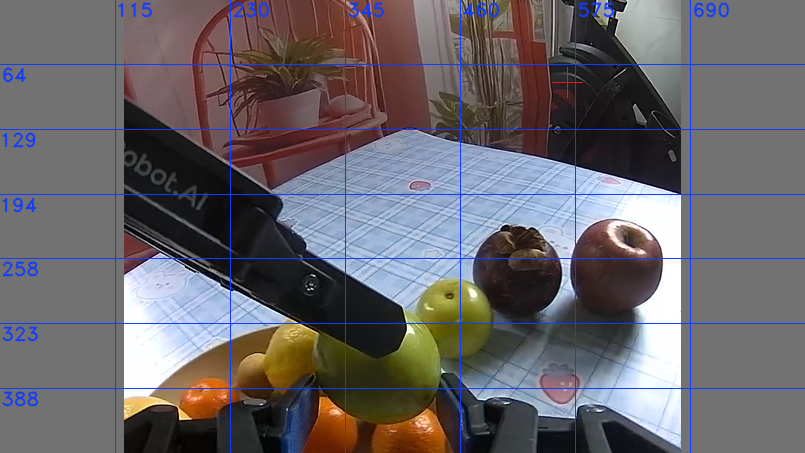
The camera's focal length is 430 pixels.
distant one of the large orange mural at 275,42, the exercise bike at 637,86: The exercise bike
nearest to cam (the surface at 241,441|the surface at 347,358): The surface at 241,441
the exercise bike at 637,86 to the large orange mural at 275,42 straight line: 88.2 cm
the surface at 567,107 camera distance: 119.2 cm
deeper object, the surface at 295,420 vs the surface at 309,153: The surface at 309,153
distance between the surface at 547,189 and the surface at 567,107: 87.9 cm
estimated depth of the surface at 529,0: 100.6 cm
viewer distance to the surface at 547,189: 44.7 cm
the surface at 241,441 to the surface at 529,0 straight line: 120.2 cm
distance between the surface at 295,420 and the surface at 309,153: 90.6 cm
